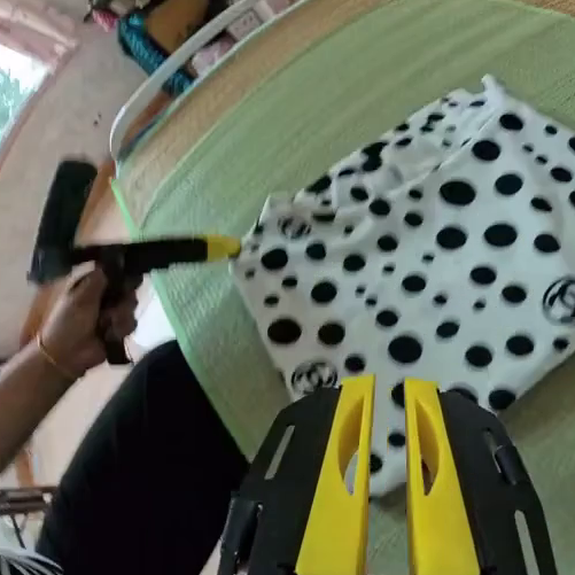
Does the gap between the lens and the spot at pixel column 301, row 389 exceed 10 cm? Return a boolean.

true

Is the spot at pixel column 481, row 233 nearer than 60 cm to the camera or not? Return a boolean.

true

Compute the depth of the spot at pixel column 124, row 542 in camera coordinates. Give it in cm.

roughly 25.9 cm

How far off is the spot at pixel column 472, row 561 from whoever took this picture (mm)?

roughly 40 mm

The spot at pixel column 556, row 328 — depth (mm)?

roughly 181 mm

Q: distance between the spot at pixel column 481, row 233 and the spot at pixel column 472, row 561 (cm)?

roughly 26.2 cm

